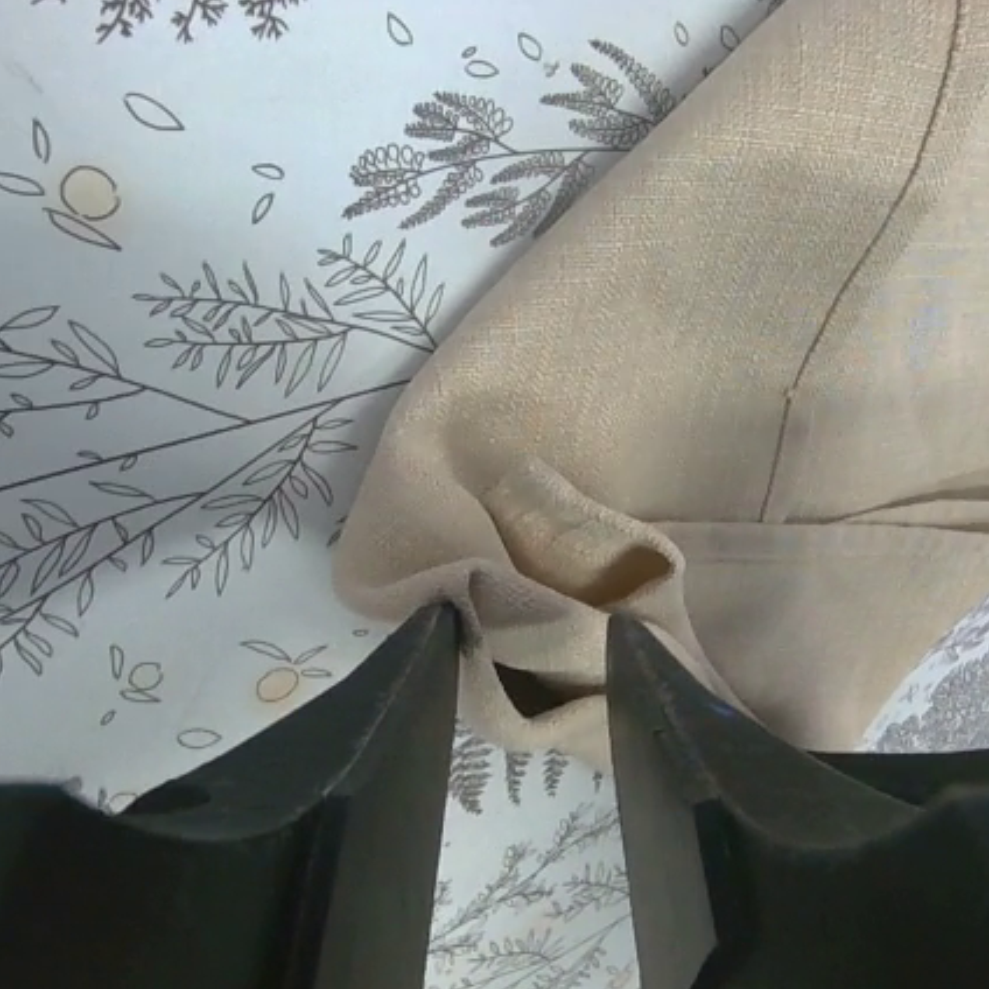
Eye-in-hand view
the beige woven napkin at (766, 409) left-right relation to gripper	Right.
the beige woven napkin distance along gripper axis	8.4 cm.
